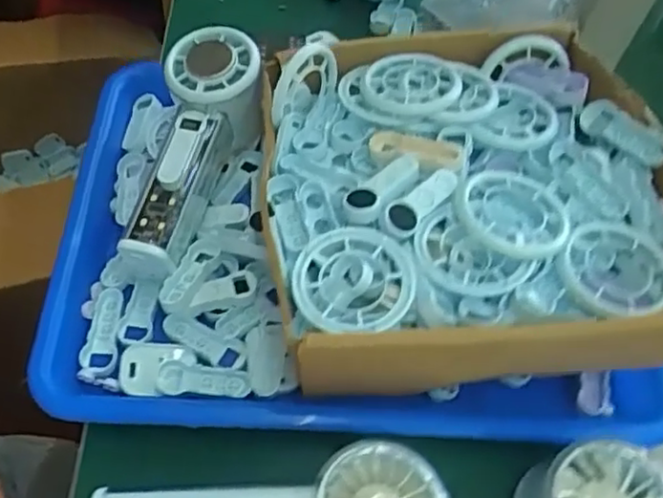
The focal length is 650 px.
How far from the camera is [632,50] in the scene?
24.38 inches

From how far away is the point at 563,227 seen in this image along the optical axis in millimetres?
330

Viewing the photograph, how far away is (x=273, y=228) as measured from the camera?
0.335 m

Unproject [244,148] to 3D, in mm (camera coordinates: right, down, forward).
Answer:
(-60, -68, 431)

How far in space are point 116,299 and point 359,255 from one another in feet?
0.485

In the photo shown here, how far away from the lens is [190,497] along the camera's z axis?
0.288 m

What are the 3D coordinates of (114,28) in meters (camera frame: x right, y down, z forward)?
(-0.302, -0.306, 0.866)

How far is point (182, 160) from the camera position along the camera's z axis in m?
0.360

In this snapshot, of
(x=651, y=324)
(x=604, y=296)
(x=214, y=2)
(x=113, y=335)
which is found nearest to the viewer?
(x=651, y=324)

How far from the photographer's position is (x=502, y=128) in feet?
1.214

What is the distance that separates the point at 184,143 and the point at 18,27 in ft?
2.008

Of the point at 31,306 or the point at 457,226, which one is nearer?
the point at 457,226

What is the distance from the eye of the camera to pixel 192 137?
369 mm

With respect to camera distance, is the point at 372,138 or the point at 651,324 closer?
the point at 651,324

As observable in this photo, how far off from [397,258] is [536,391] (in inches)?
4.37

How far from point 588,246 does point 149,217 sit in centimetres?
23.3

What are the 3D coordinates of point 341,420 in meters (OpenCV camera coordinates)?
(0.004, 0.084, 0.323)

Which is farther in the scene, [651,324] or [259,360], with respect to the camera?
[259,360]

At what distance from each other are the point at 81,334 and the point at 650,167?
1.050ft

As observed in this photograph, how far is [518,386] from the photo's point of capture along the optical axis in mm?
359

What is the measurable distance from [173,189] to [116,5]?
2.271ft

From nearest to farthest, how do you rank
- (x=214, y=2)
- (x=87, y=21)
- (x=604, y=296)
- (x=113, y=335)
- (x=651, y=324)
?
(x=651, y=324) < (x=604, y=296) < (x=113, y=335) < (x=214, y=2) < (x=87, y=21)

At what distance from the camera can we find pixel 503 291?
0.313 m
